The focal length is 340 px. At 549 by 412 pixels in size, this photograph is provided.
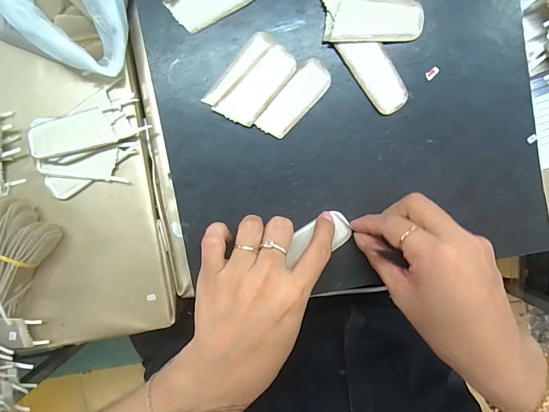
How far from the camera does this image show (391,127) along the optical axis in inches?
11.10

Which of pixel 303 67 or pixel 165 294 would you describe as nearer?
pixel 303 67

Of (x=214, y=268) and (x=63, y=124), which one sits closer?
(x=214, y=268)

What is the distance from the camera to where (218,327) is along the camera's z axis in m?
0.225

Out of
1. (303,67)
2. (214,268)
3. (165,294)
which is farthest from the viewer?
(165,294)

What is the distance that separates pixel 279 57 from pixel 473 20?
6.19 inches

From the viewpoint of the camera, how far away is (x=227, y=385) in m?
0.218

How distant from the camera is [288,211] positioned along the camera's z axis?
288 mm

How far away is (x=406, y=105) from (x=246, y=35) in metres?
0.142

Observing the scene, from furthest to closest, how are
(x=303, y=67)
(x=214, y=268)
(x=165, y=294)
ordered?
(x=165, y=294) > (x=303, y=67) > (x=214, y=268)

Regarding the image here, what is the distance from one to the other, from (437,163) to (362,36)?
0.119m

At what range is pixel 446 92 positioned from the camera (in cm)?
28.1

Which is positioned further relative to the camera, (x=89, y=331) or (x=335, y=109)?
(x=89, y=331)

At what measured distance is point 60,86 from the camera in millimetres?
298

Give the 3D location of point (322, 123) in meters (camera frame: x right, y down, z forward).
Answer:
(0.040, -0.068, 0.282)

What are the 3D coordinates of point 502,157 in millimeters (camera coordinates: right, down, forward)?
(189, -40, 284)

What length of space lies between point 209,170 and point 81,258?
0.144 m

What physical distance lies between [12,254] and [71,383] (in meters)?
0.992

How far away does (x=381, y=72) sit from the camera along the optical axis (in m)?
0.276

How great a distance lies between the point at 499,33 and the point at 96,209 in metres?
0.367

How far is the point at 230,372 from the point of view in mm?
218

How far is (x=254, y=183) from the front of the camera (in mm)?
290

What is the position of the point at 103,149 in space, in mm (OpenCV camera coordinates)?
(-146, -48, 294)
